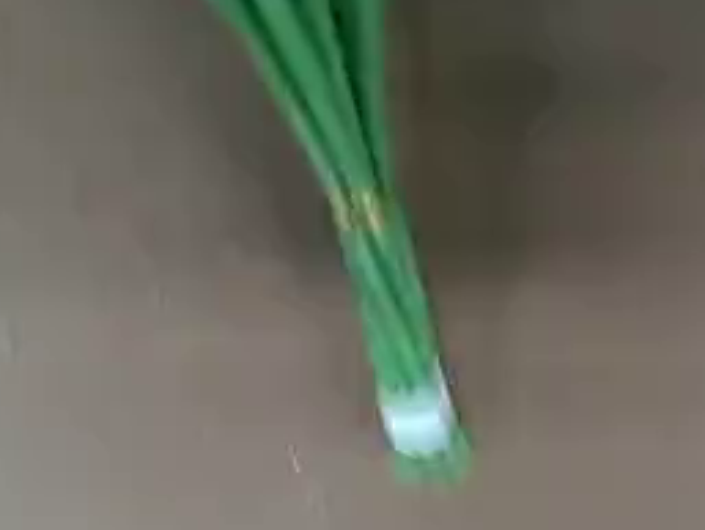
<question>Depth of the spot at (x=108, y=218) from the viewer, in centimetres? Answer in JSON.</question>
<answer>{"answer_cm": 26.2}</answer>
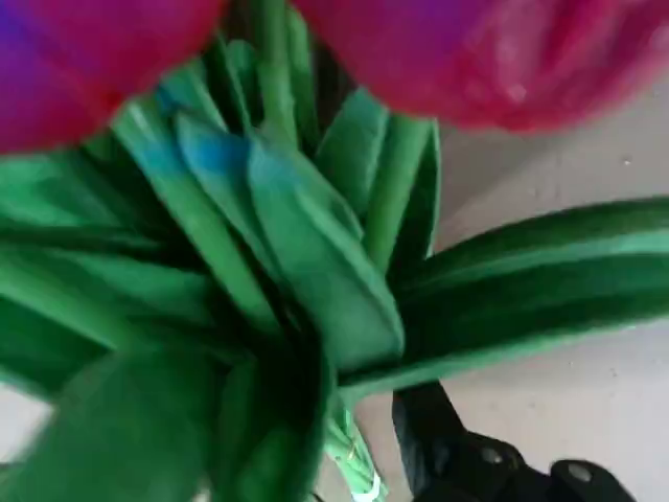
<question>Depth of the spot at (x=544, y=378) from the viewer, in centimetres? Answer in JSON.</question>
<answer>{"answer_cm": 17.5}</answer>
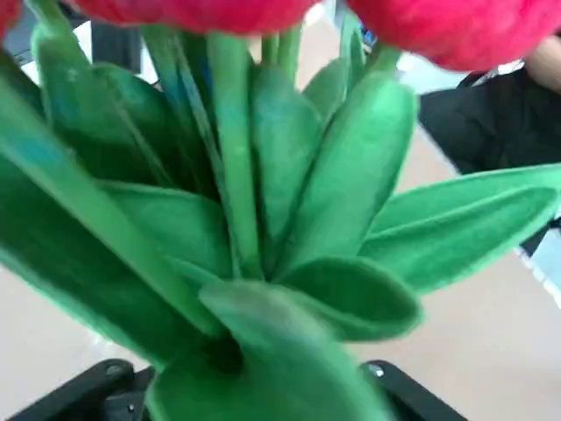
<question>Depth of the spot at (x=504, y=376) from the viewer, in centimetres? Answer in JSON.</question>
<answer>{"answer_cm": 70.2}</answer>
